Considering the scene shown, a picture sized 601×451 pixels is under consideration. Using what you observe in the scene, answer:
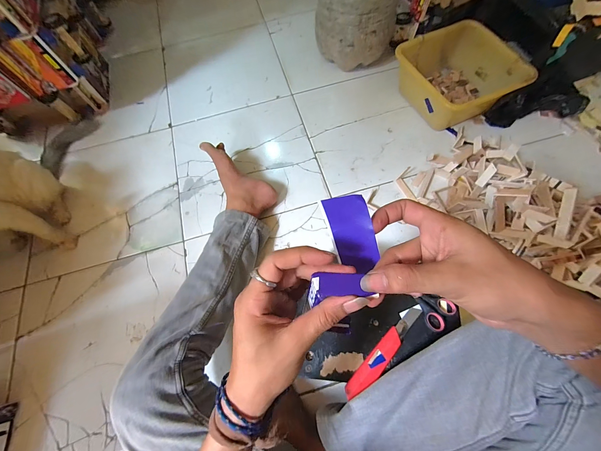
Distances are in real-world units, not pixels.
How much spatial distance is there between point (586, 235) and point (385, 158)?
16.97 inches

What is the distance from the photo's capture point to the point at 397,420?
348 mm

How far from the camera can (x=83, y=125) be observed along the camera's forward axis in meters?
0.766

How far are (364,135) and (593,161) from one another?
1.927ft

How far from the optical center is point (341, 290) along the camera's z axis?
0.202 m

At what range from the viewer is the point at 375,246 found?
0.234m

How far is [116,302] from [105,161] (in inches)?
16.52

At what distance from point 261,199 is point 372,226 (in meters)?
0.432

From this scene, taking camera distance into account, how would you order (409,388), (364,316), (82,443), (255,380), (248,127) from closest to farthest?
1. (255,380)
2. (409,388)
3. (364,316)
4. (82,443)
5. (248,127)

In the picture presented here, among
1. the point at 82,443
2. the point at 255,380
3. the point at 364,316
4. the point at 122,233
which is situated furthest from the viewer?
the point at 122,233

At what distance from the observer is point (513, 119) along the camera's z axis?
2.299ft

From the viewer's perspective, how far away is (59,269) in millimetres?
632

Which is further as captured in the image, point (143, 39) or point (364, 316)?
point (143, 39)

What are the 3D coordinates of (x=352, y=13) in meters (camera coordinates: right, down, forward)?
(0.135, -0.554, 0.663)

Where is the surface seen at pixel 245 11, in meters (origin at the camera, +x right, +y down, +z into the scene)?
(-0.216, -0.834, 0.988)

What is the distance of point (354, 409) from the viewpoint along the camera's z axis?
1.192 feet

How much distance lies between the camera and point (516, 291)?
17.2cm

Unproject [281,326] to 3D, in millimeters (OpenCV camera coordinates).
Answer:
(-16, 82, 205)

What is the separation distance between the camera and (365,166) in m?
0.696

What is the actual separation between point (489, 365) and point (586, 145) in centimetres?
76.1

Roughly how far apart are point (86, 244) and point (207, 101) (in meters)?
0.539

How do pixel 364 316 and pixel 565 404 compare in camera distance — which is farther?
pixel 364 316

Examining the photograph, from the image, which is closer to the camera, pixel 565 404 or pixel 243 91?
pixel 565 404
